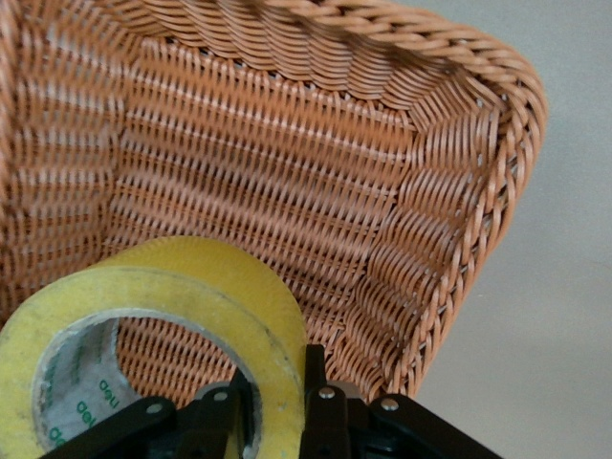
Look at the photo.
Question: depth from camera for the surface at (184, 67)
Give it in cm. Don't use digits.
Answer: Twenty-two centimetres.

Question: How far into the scene is the tape seen at (183, 316), counting from the camera in cm? Don't use digits.
Answer: Twelve centimetres.

Question: Which is at a greater distance from the camera, the surface at (527, 374) or the surface at (148, 440)?
Answer: The surface at (527, 374).

Question: How far is the surface at (134, 152) from where the picture was taken in cm? Don't use digits.
Answer: Twenty-four centimetres.

